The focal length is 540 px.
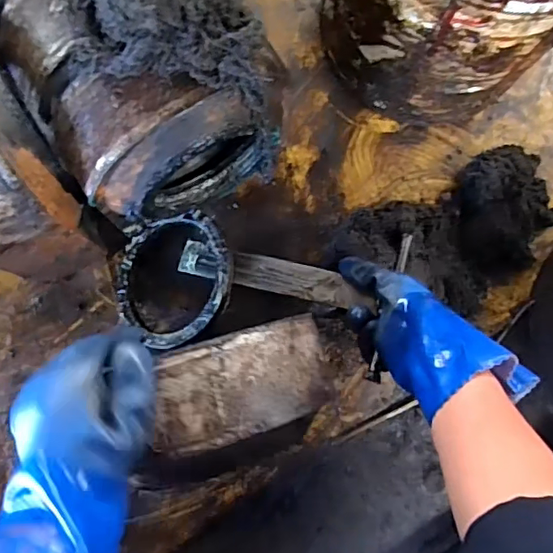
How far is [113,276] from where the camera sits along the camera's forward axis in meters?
0.676

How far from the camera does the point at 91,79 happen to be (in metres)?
0.462

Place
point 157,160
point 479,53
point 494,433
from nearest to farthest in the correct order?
1. point 494,433
2. point 157,160
3. point 479,53

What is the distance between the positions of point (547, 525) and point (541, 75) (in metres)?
0.616

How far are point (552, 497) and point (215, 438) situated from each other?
0.753 ft

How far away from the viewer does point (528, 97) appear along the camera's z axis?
712 millimetres

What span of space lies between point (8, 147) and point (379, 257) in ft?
1.327

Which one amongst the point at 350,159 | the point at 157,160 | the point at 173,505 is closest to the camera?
the point at 157,160

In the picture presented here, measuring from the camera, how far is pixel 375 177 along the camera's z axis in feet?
2.298

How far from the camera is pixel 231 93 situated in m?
0.460

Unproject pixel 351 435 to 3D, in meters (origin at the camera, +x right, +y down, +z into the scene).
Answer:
(0.090, 0.191, 0.654)

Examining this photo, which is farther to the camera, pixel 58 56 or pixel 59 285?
pixel 59 285

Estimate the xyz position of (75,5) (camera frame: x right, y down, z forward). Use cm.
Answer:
(-16.5, -22.3, 44.8)

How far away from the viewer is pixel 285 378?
0.440 metres

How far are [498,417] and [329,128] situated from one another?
1.470 ft

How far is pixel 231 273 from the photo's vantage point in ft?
1.920

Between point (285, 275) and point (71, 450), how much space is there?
0.960 ft

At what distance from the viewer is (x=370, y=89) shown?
0.668 m

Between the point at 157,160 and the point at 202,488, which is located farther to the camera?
the point at 202,488

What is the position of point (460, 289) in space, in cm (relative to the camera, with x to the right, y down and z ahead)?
(22.6, 1.6, 66.7)

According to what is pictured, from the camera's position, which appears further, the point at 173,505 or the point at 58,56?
the point at 173,505

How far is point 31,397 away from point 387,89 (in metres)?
0.507

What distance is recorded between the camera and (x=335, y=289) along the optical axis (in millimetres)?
569
